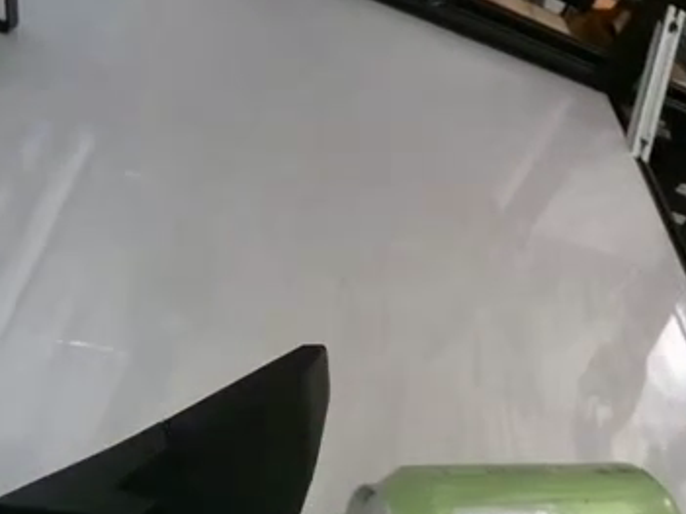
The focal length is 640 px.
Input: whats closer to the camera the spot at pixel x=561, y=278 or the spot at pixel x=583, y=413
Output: The spot at pixel x=583, y=413
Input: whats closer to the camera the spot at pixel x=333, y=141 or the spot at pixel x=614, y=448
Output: The spot at pixel x=614, y=448
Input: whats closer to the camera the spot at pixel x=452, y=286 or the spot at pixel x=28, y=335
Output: The spot at pixel x=28, y=335
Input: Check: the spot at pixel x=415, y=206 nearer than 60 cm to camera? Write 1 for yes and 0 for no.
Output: 1
